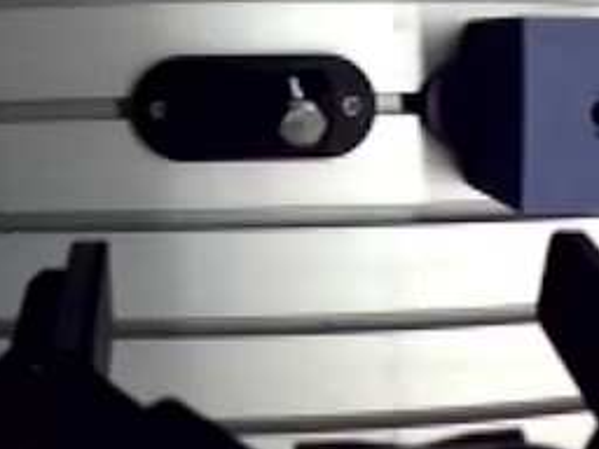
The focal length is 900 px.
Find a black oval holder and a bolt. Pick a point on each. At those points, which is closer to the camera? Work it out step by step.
Black oval holder: pixel (204, 108), depth ~ 37.7 cm
Bolt: pixel (303, 122), depth ~ 33.8 cm
Comparison: 33.8 < 37.7
Closer: bolt
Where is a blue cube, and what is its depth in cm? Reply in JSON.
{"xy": [576, 113], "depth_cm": 31.7}
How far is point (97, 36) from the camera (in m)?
0.388
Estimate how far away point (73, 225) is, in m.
0.402
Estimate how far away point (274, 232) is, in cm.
39.7
